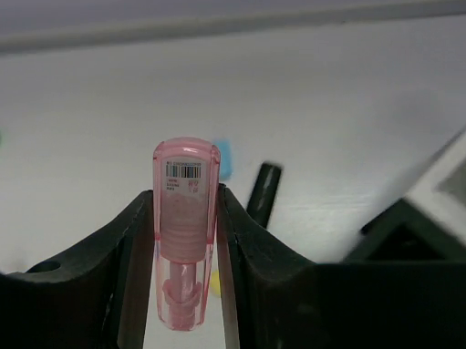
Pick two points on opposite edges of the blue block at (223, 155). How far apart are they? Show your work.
True span ≈ 4.6 cm
Opposite edges: (221, 139), (228, 178)
Span in pixels = √((228 − 221)² + (178 − 139)²) = 40 px
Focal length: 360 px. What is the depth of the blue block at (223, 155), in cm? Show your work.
Depth = focal length × true span / span in pixels = 360 × 4.6 / 40 = 41.4 cm
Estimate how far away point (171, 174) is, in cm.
14.1
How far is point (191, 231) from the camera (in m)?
0.148
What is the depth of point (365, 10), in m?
0.460
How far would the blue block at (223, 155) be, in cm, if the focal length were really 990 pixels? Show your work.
Depth = focal length × true span / span in pixels = 990 × 4.6 / 40 = 113.8 cm
